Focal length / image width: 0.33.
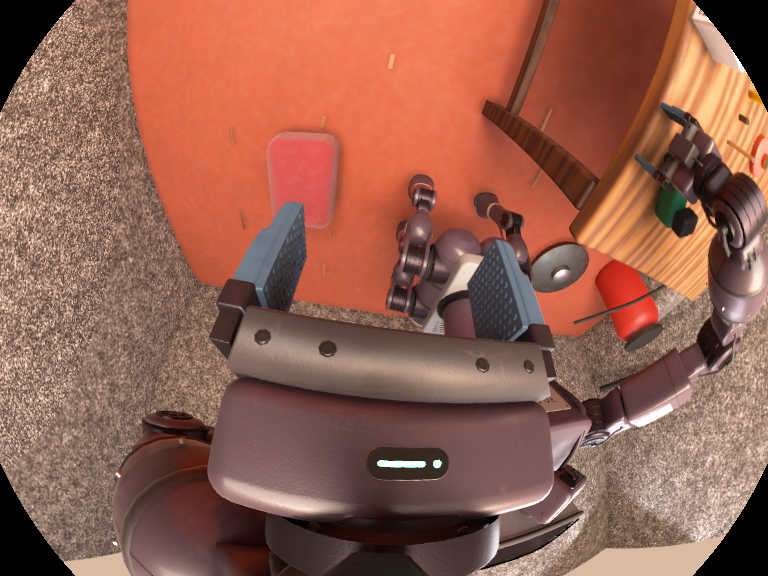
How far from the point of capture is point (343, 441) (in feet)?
0.159

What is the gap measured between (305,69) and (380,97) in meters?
0.330

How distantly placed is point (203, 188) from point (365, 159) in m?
0.958

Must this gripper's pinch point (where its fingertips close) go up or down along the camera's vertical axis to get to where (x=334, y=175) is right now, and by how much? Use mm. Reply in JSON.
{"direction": "up", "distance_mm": 453}

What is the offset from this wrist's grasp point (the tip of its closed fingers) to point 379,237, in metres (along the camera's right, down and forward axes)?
(-0.031, -0.260, 1.269)

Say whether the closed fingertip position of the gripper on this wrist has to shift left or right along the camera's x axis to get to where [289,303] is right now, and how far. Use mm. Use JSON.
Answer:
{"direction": "left", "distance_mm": 51}

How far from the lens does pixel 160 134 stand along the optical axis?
815mm

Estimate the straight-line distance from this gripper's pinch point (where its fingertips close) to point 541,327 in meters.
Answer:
0.079

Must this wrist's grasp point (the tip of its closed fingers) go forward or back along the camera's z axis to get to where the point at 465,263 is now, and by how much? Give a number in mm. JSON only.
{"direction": "forward", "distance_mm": 562}

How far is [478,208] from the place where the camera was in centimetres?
109.5

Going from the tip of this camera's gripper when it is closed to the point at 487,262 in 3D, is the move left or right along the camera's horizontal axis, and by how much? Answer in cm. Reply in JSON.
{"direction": "right", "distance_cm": 4.8}

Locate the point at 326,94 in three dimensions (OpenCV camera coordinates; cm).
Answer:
(-23.1, -77.7, 79.8)

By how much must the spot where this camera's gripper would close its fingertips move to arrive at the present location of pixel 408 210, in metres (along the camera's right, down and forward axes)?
(0.118, -0.372, 1.116)

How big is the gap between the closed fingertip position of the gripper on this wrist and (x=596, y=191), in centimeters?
43.1

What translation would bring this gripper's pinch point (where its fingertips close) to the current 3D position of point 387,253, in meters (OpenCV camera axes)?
(0.014, -0.182, 1.362)

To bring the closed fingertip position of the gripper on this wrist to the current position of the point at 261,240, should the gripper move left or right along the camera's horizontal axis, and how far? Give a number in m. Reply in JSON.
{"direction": "left", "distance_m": 0.054}

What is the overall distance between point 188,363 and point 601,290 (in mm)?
3113

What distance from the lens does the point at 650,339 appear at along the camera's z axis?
1.053 metres

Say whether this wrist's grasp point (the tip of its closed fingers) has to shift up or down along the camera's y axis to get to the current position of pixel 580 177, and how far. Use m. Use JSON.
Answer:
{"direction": "up", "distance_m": 0.185}

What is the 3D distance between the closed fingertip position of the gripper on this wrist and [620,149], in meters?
0.445
